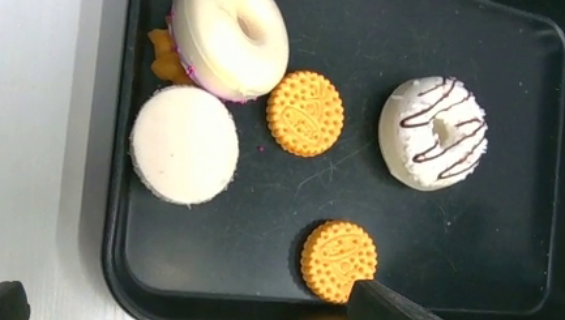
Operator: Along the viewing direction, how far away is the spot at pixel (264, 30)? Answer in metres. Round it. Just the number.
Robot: 0.29
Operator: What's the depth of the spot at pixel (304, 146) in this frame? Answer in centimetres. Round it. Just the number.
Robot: 33
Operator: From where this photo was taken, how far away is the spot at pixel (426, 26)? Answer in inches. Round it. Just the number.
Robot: 16
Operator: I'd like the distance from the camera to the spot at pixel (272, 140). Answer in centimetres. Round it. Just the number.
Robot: 33
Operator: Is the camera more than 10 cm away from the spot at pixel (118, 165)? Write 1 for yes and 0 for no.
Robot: 1
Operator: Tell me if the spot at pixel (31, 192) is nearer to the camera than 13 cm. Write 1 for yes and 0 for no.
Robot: 0
